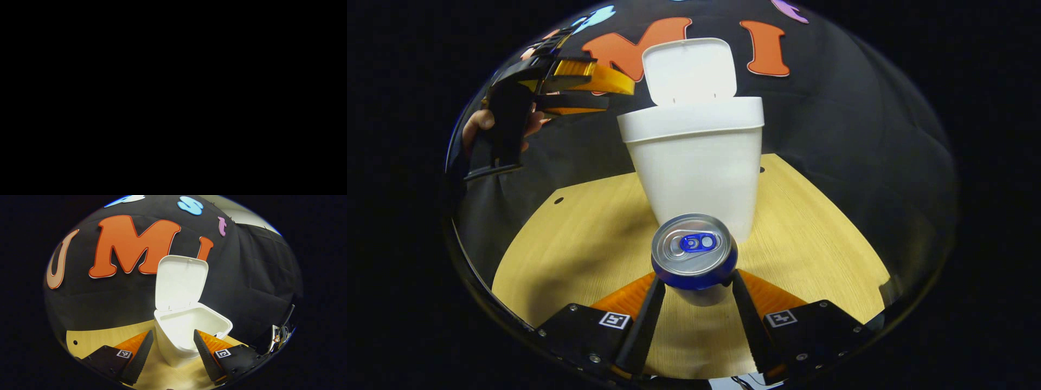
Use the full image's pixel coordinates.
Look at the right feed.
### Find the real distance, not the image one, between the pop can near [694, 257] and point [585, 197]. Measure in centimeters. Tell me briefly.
~49.7 centimeters

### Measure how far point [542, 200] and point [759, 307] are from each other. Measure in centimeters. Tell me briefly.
About 89.8 centimeters, straight-line.

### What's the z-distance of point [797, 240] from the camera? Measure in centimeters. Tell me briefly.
Somewhere near 25.6 centimeters.

